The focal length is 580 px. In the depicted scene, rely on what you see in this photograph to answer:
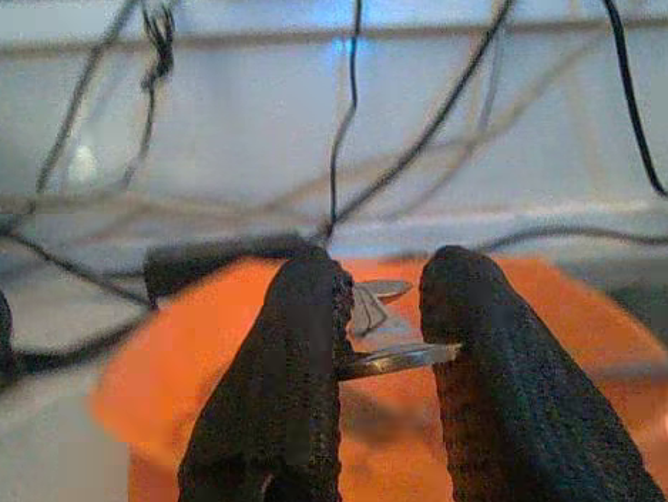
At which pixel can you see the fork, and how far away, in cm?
(398,357), 7.9 cm

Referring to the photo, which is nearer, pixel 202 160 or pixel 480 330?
pixel 480 330

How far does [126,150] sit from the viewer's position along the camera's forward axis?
1.621ft

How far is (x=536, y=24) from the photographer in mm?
491

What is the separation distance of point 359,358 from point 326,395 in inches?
0.63

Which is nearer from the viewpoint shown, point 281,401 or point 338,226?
point 281,401

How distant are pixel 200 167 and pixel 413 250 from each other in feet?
0.667

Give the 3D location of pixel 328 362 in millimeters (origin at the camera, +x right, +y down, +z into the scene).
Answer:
(-1, 14, 70)

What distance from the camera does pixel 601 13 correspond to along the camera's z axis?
1.580ft

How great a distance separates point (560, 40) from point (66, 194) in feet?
1.483

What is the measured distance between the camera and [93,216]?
1.637 ft

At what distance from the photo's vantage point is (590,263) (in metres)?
0.489

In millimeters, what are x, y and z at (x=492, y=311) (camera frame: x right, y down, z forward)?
(21, 8, 77)

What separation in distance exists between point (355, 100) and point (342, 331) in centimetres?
43.6

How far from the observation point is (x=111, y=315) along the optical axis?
423mm

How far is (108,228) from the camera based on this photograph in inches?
19.79

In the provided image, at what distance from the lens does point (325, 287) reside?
85 millimetres

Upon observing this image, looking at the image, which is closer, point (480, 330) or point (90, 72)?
point (480, 330)
